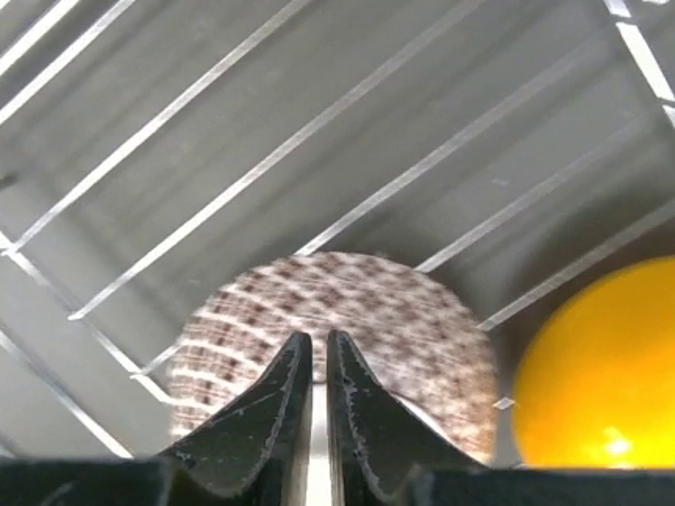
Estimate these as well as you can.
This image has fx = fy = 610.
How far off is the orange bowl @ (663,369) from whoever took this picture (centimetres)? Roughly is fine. Depth: 19 centimetres.
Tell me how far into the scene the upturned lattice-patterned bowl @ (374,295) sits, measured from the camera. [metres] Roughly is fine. I'd estimate 0.18 metres.
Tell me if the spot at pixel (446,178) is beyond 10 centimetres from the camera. yes
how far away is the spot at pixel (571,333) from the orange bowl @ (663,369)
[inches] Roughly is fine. Somewhere around 1 inch.
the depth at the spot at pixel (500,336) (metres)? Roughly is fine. The spot at pixel (500,336) sits about 0.24 metres away.
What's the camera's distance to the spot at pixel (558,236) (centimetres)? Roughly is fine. The depth is 23 centimetres.
